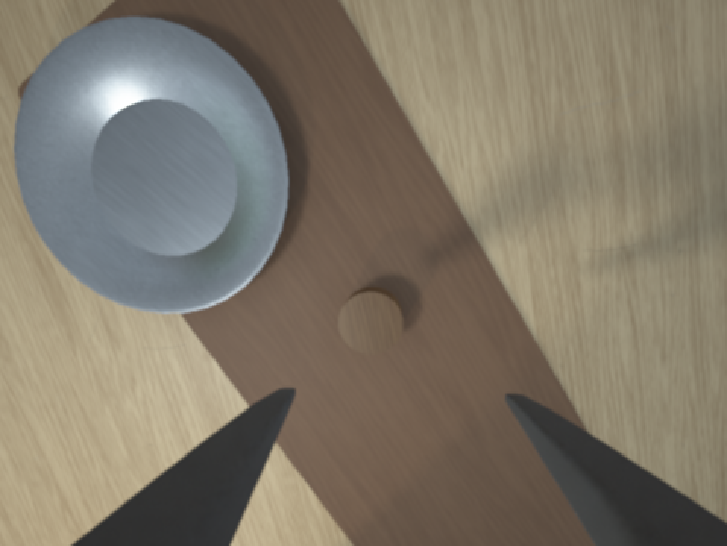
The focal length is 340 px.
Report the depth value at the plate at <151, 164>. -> 0.235 metres
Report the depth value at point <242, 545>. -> 0.271 metres
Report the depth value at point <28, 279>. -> 0.259 metres
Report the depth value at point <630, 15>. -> 0.207 metres
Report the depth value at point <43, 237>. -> 0.233 metres
